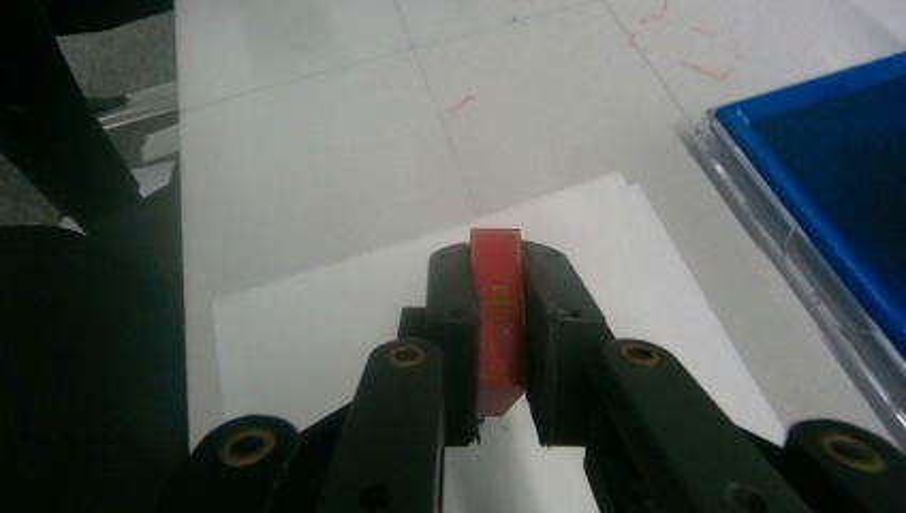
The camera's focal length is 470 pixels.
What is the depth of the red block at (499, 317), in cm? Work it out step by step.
Real size ~ 4.0 cm
Endpoints: (495, 230), (504, 412)
Size in the image = sqrt((504 - 495)**2 + (412 - 230)**2) = 182 px
Distance from the camera = focal length * real size / size in the image = 470 * 4.0 / 182 = 10.3 cm
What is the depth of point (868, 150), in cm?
15.1
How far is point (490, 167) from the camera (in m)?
0.177
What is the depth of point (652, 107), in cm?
18.5
